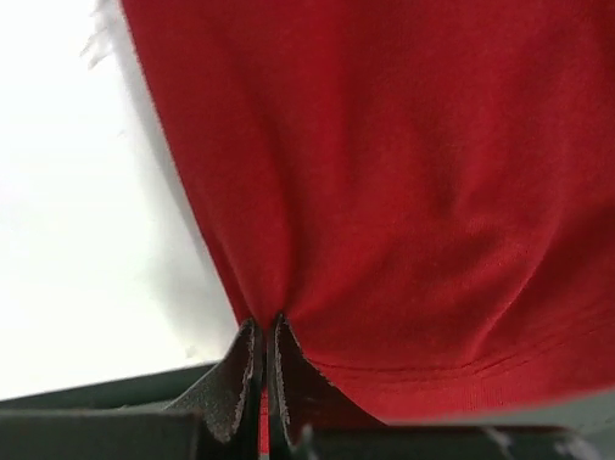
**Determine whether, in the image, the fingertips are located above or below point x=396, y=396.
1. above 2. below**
1

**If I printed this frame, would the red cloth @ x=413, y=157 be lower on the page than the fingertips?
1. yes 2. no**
2

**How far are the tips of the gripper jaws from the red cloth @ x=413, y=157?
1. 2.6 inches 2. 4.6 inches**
1

